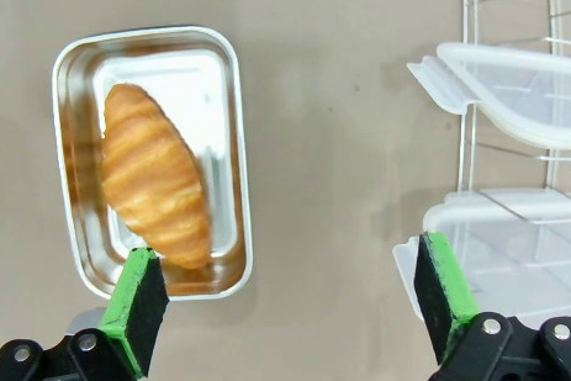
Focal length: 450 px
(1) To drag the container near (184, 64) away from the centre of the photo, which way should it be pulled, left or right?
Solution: left
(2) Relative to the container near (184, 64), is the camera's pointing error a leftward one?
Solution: no
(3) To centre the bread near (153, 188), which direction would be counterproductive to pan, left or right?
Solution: right
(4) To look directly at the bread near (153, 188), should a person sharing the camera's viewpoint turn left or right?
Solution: left
